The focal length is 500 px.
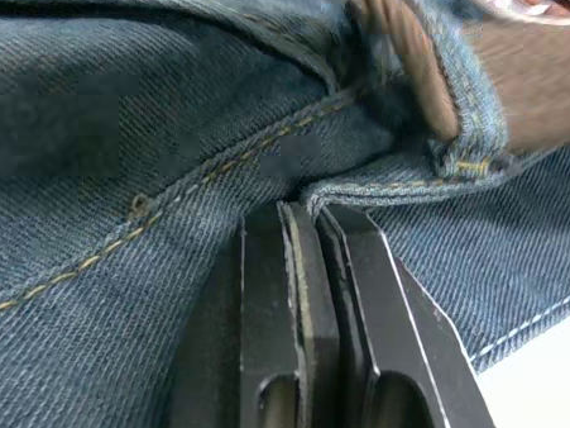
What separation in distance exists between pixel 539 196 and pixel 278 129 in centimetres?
6.1

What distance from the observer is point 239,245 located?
0.077 metres

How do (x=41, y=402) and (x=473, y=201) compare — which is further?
(x=473, y=201)

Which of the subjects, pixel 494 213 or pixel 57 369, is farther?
pixel 494 213

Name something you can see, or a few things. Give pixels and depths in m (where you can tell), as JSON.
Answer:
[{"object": "braided belt", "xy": [405, 29]}, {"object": "denim shorts", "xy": [67, 210], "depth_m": 0.084}]

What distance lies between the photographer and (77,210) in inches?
3.32

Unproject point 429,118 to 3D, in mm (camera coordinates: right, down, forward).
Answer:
(28, -18, 95)

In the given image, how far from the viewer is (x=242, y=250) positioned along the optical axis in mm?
75

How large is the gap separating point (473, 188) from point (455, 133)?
0.051 feet

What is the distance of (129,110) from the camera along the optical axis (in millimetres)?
87

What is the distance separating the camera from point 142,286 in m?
0.085

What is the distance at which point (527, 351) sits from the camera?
0.334 feet

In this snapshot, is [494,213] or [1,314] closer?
[1,314]

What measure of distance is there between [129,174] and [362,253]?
0.144 feet

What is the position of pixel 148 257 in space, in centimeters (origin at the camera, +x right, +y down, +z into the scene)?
(-2.4, 0.7, 8.7)

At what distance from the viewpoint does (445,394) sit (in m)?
0.057

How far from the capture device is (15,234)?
8.0cm
